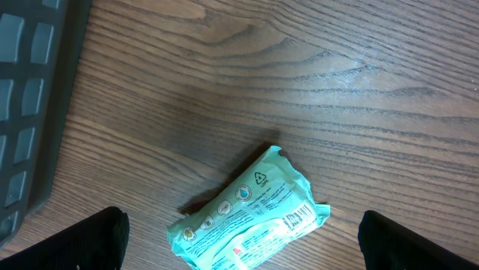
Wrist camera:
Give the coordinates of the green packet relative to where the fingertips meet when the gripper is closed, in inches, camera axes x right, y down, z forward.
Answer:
(0.7, 1.1, 3.9)
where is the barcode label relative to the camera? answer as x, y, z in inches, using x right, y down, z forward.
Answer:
(1.9, 2.6, 7.7)
